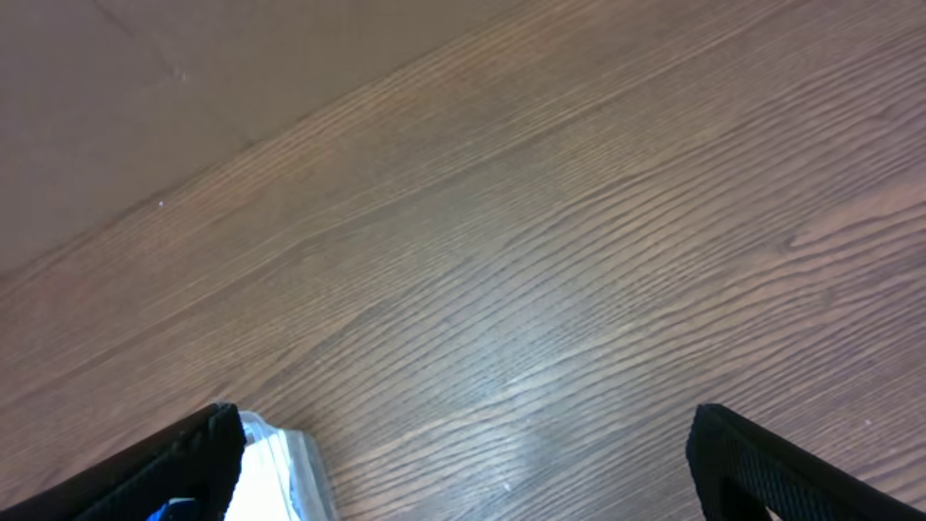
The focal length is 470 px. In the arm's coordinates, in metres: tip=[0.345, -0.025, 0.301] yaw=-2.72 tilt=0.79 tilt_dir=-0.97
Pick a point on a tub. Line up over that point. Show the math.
Tub: at (281, 462)
Going straight down, the gripper lands at: (528, 431)
Error right in the picture ≈ -0.190 m
Error up in the picture ≈ -0.025 m
Picture right, in the arm's axes = (cos(yaw), sin(yaw)) = (cos(-2.72), sin(-2.72)) = (-0.912, -0.409)
Picture up, in the arm's axes = (-sin(yaw), cos(yaw)) = (0.409, -0.912)
Move = error right · picture right + error up · picture up = -0.190 · (-0.912, -0.409) + (-0.025) · (0.409, -0.912) = (0.163, 0.101) m
New position = tip + move = (0.345, -0.025) + (0.163, 0.101) = (0.508, 0.076) m
Distance to move = √(0.163² + 0.101²) = 0.192 m
Lined up already (within 0.02 m)? 0.192 ≥ 0.02, so no
